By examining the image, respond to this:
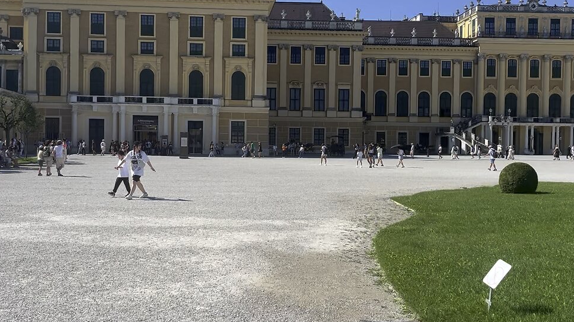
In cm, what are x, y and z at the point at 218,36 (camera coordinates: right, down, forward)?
(-665, -1212, 6663)

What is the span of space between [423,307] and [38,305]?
452 cm

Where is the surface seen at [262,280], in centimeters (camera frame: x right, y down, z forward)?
(-35, 167, 966)

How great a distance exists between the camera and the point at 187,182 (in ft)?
89.9

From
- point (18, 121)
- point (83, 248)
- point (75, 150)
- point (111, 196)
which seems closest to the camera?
point (83, 248)

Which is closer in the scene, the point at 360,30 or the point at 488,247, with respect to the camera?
the point at 488,247

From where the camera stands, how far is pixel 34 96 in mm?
63690

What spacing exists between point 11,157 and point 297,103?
43.4 m

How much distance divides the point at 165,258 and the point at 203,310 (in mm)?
3164

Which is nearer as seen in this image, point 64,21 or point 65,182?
point 65,182

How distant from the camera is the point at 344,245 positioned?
12781 millimetres

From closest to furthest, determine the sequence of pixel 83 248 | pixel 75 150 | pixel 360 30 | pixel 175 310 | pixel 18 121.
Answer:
1. pixel 175 310
2. pixel 83 248
3. pixel 18 121
4. pixel 75 150
5. pixel 360 30

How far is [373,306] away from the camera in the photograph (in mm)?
8474

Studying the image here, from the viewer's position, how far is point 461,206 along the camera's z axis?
18.6 m

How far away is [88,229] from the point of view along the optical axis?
45.0 feet

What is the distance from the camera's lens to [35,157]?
5289cm

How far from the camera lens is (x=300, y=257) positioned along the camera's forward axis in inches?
453

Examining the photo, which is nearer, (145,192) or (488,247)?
(488,247)

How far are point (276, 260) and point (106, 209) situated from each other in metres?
7.80

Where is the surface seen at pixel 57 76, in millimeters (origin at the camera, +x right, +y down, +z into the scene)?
(-21902, -8113, 64875)

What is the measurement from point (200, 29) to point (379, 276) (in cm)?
5915

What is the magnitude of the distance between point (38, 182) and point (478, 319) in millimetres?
21942

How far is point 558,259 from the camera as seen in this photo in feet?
36.0
